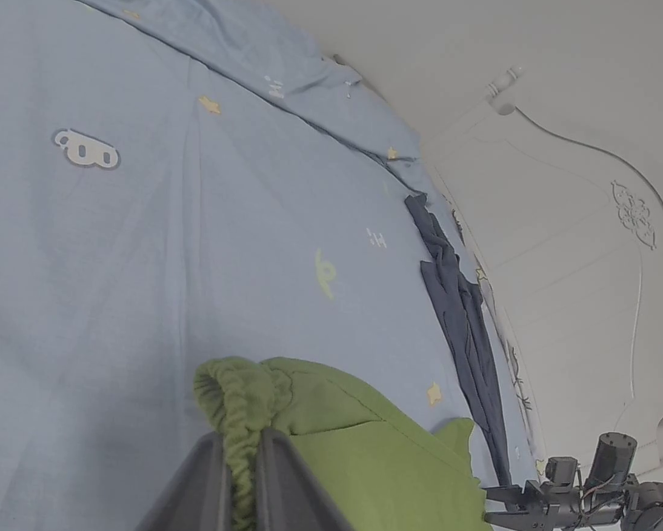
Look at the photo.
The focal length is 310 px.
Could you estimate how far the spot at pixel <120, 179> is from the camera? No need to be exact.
About 7 in.
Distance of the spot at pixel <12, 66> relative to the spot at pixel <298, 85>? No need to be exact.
Just about 17 in.
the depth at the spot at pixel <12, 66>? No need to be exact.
Maybe 6 in.
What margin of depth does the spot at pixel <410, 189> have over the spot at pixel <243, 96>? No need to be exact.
The spot at pixel <410, 189> sits 17 in further back.
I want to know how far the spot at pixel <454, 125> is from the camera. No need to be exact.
I'd say 50 in.
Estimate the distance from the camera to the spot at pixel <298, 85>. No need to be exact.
Roughly 20 in.
